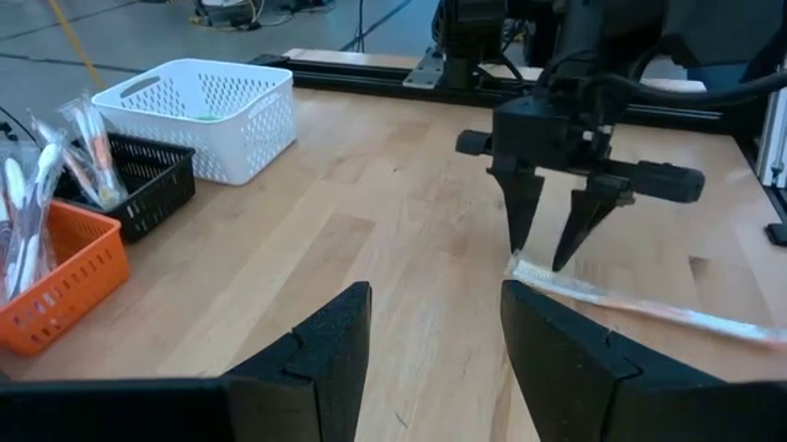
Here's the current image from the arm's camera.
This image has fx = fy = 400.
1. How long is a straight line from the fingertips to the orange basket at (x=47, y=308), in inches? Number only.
12.7
